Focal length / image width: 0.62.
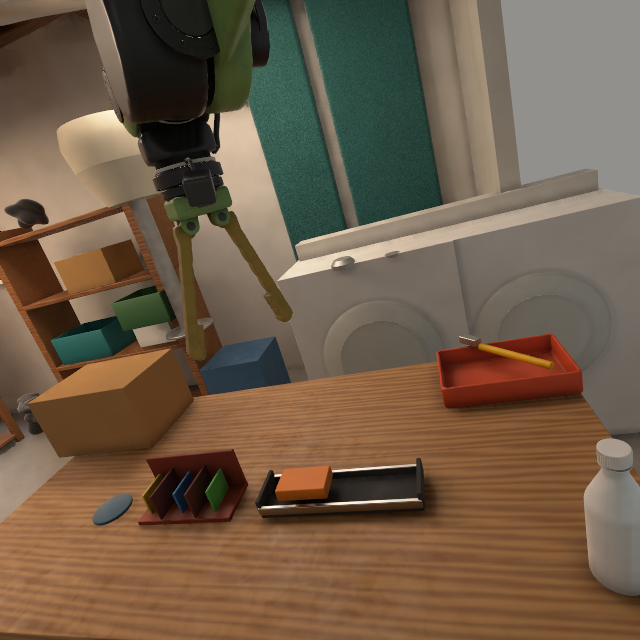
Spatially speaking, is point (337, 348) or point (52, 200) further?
point (52, 200)

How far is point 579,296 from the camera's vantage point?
1469 millimetres

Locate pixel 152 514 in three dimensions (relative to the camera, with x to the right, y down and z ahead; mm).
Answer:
(-322, 374, 773)

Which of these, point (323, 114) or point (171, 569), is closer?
point (171, 569)

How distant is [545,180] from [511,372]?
118.5 cm

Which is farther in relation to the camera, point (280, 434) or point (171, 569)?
point (280, 434)

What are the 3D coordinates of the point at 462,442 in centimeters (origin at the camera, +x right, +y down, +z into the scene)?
(26.2, 22.5, 74.0)

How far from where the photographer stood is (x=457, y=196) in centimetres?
243.7

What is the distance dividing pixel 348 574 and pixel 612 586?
1.025ft

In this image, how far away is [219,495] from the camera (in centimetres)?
75.2

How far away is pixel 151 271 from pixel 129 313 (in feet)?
0.911

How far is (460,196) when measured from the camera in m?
2.434

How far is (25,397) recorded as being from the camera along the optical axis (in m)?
3.242

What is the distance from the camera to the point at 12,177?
300.8 cm

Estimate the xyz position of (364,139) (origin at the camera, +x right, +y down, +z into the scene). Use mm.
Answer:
(261, -1058, 2359)

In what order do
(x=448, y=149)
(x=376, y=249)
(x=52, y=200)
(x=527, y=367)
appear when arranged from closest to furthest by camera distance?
(x=527, y=367)
(x=376, y=249)
(x=448, y=149)
(x=52, y=200)

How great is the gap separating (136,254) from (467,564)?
2.749 m

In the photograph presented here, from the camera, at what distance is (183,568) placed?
648mm

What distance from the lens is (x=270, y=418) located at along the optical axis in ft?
3.305

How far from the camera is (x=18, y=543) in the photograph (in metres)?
0.824

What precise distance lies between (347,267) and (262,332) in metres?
1.609

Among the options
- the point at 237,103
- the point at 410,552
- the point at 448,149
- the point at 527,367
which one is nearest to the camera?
the point at 237,103

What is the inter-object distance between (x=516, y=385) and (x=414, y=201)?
1.855 meters
